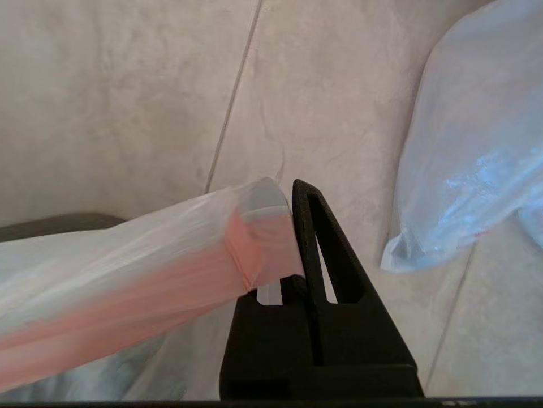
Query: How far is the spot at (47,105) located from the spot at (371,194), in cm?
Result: 34.0 centimeters.
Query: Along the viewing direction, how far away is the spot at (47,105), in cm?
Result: 34.8 centimeters.
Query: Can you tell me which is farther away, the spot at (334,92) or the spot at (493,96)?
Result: The spot at (334,92).
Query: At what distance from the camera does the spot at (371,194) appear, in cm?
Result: 39.2 centimeters.
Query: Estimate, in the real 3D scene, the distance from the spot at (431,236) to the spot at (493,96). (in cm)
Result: 12.7 centimeters.
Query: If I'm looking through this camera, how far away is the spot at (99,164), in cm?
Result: 35.7 centimeters.
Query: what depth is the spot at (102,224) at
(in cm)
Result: 36.1 centimeters.
